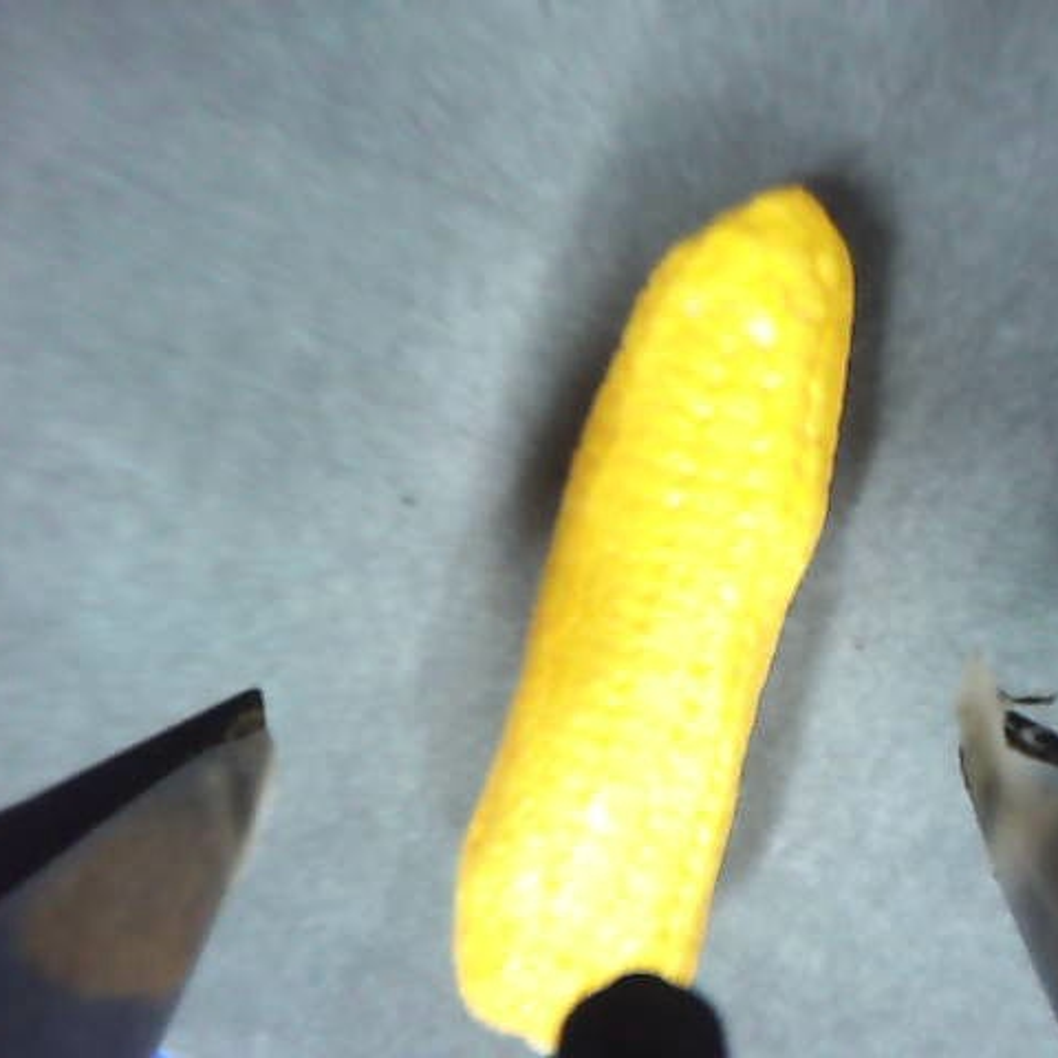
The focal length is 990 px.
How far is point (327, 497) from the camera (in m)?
0.176
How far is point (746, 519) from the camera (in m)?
0.136
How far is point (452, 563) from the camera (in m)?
0.175
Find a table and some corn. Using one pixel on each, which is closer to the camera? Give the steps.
Table: at (168, 333), depth ≈ 17.4 cm
Corn: at (664, 640), depth ≈ 13.9 cm
Depths: 13.9 < 17.4
Closer: corn
